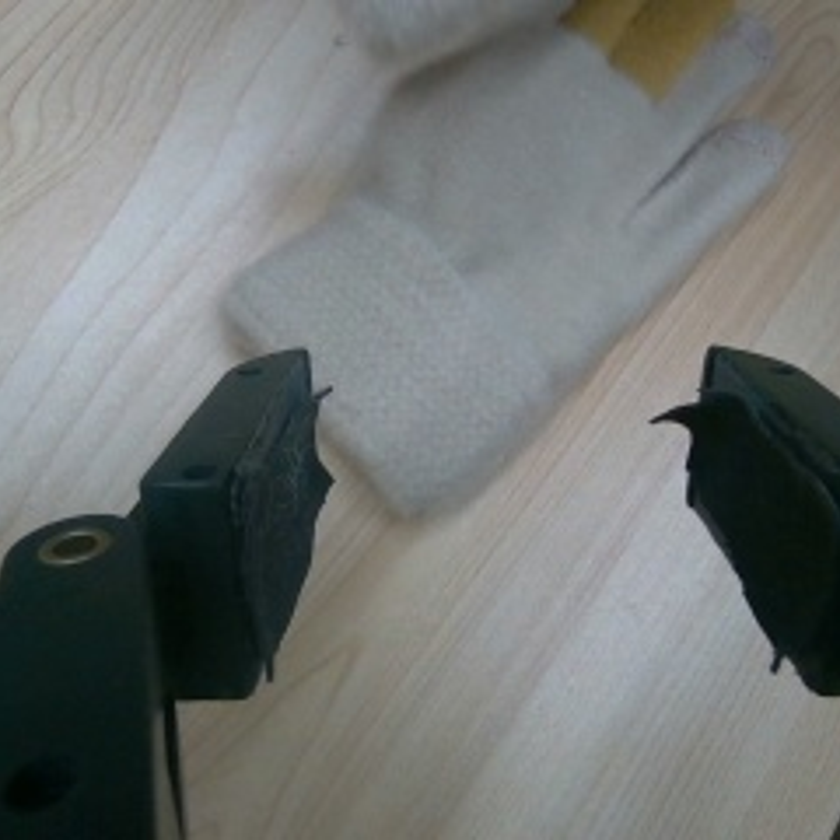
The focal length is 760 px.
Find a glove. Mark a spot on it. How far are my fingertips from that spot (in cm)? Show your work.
Where the fingertips would meet: pixel (488, 387), depth ≈ 10.8 cm
Glove: pixel (551, 190), depth ≈ 21.8 cm
Forward = object depth - fingertip depth = 21.8 - 10.8 = 11.0 cm
Right of the fingertips ≈ 2.3 cm
Down from the fingertips ≈ -6.1 cm
Distance = sqrt(forward^2 + right^2 + down^2) = sqrt(11.0^2 + 2.3^2 + (-6.1)^2) = 12.8 cm
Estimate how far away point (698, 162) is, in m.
0.230
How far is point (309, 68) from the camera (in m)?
0.221
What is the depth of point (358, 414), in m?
0.182
